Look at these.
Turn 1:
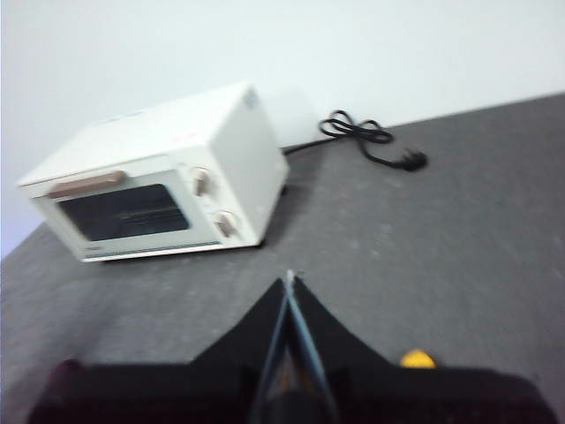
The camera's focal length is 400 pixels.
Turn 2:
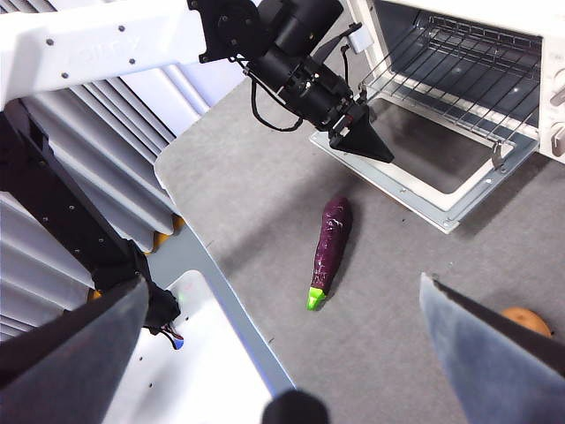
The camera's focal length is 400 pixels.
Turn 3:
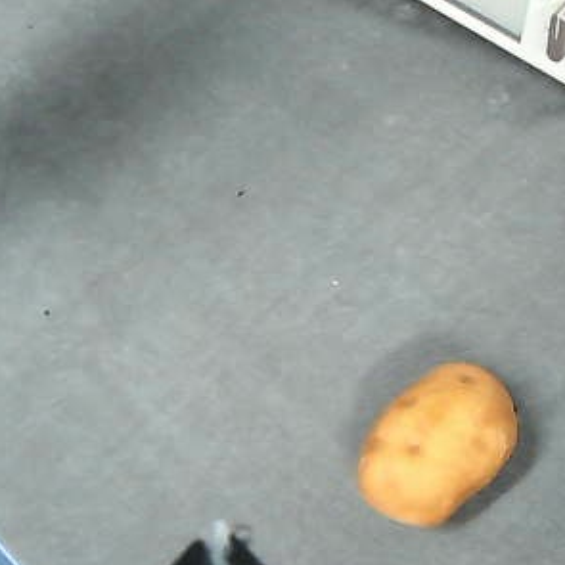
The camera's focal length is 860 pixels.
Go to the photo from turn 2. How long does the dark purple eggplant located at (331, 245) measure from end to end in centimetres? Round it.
About 16 centimetres.
